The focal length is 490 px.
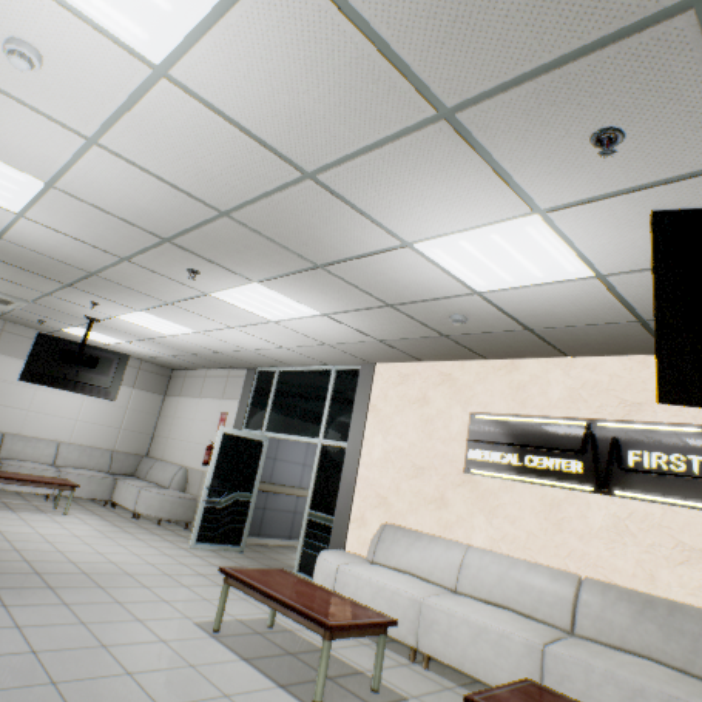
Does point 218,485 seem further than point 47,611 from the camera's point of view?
Yes

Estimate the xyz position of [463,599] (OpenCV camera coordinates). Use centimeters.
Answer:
(112, 245, 518)

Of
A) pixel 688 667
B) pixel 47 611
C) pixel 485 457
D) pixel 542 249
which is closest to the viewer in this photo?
pixel 542 249

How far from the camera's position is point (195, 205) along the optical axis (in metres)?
3.64

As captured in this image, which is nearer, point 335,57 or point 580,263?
point 335,57

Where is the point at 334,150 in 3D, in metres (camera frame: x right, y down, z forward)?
(-0.10, -1.14, 2.70)

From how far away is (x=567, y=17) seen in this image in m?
1.72

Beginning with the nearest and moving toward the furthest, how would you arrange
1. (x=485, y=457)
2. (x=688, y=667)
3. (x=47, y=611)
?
1. (x=688, y=667)
2. (x=47, y=611)
3. (x=485, y=457)

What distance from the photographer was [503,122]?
228 cm

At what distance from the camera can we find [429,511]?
20.9ft

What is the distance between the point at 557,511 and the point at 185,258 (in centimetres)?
459

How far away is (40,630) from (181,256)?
3298 mm

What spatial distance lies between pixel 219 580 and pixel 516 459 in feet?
13.3

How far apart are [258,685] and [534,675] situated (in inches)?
87.1

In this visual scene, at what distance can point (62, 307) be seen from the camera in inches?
312

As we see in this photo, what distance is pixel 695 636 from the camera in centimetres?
415

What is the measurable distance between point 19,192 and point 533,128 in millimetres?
3985

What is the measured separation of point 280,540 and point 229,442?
113 inches

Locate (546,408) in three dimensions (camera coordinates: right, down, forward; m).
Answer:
(2.20, 0.62, 5.71)

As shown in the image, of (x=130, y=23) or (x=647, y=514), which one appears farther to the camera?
(x=647, y=514)

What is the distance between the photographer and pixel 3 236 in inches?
200

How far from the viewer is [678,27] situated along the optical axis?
169 cm

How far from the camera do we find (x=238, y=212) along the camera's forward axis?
3618mm
